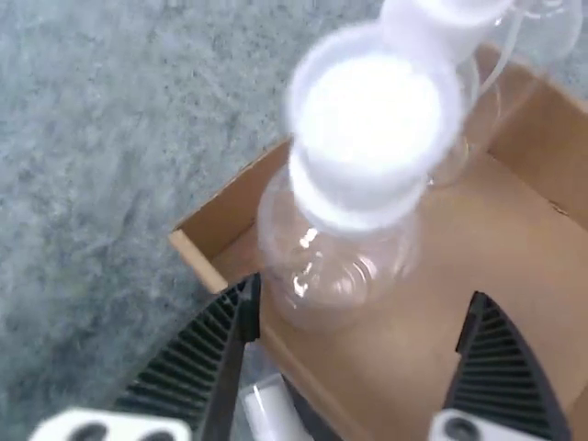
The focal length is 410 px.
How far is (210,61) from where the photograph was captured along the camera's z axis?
0.739ft

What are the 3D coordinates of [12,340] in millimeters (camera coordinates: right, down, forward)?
(-115, 47, 163)

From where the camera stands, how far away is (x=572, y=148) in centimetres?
18.2

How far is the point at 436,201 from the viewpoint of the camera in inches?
7.91

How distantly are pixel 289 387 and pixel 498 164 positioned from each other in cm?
14.9

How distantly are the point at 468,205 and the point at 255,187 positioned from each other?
105 mm

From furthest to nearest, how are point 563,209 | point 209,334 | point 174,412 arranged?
1. point 563,209
2. point 209,334
3. point 174,412

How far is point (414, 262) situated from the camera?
0.189 meters

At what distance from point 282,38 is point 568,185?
167 millimetres

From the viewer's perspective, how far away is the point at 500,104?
18.3 centimetres

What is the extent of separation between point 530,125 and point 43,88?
0.773ft

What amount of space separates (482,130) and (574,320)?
0.314ft

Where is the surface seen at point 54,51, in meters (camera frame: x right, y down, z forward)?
(-0.130, -0.089, 0.217)

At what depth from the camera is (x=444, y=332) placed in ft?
0.585

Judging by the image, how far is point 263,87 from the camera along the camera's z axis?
0.729 ft

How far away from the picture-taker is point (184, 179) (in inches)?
7.71

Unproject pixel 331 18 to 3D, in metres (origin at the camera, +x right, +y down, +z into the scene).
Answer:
(0.017, -0.121, 0.248)

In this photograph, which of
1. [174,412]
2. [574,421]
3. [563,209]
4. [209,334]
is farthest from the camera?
[563,209]

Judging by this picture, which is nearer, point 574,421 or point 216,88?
point 574,421

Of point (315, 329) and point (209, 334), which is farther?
point (315, 329)

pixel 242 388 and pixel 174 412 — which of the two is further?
pixel 242 388

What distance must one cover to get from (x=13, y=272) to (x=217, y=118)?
113 mm

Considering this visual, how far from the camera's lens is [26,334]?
164mm
